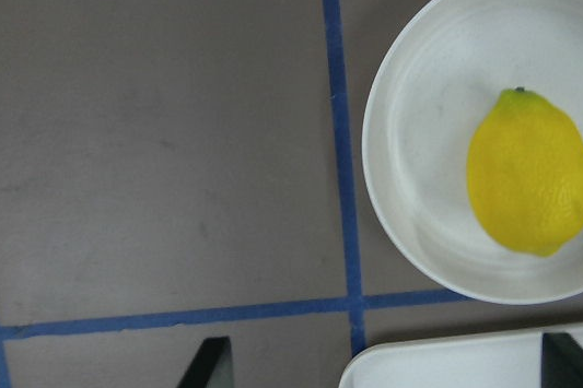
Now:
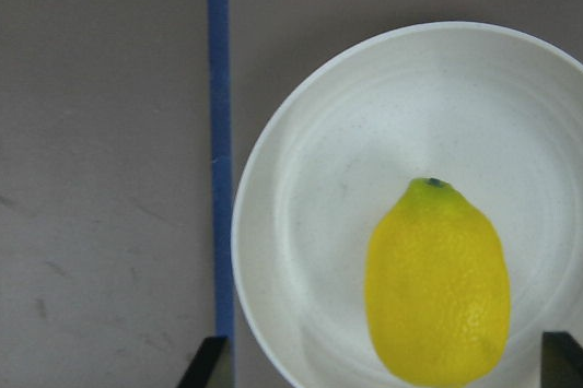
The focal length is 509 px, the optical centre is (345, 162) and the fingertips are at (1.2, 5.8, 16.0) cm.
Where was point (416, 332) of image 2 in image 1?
[522, 202]
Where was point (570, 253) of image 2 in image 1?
out of view
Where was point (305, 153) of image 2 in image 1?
[408, 83]
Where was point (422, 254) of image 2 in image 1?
[522, 141]
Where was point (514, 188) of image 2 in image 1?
[578, 96]
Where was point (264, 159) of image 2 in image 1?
[382, 88]
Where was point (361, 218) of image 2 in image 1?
[455, 132]
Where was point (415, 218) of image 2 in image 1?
[511, 115]
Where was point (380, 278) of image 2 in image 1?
[487, 166]
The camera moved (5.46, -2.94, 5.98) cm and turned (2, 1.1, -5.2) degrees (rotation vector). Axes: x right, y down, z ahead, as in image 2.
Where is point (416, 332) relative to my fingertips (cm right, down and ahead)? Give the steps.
Same point in image 1: (522, 202)
Lens distortion: small
With the camera's turn undone = (522, 202) rotated by (-2, -1.1, 5.2) degrees = (507, 235)
Parallax in y = 235 - 332 = -97 px
Pixels from centre = 235 - 162 = 73 px
Depth = (focal length * move down - pixels from centre * move ahead) / parallax = (509 * (-2.94) - 73 * 5.98) / (-97) = (-1496.46 - 436.54) / (-97) = -1933 / (-97) = 19.9 cm
Right of the camera = (x - centre x) * depth / focal length = (416 - 345) * 19.9 / 509 = 2.8 cm
Down from the camera = (y - centre y) * depth / focal length = (332 - 162) * 19.9 / 509 = 6.6 cm
Offset = (right, down, depth) - fingertips = (2.8, 6.6, 19.9) - (1.2, 5.8, 16.0) = (1.6, 0.8, 3.9) cm
If I closed now, would that point be between the fingertips? no
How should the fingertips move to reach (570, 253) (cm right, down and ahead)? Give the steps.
Same point in image 1: out of view, so can't triangulate
Depth by eye ~ 25.8 cm
Right of the camera = (x - centre x) * depth / focal length = (570 - 345) * 25.8 / 509 = 11.4 cm
Down from the camera = (y - centre y) * depth / focal length = (253 - 162) * 25.8 / 509 = 4.6 cm
Offset = (right, down, depth) - fingertips = (11.4, 4.6, 25.8) - (1.2, 5.8, 16.0) = (10.2, -1.2, 9.8) cm
If I closed now, would that point be between the fingertips? no
